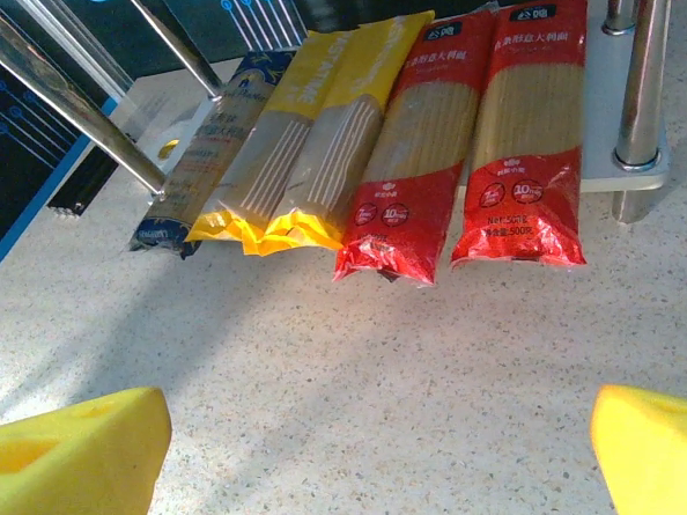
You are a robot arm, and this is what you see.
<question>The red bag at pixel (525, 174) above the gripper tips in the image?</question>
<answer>yes</answer>
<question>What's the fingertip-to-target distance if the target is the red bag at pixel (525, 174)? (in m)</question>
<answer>about 0.243 m</answer>
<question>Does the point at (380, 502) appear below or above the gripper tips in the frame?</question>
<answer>below</answer>
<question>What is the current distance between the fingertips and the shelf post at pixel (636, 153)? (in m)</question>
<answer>about 0.296 m</answer>
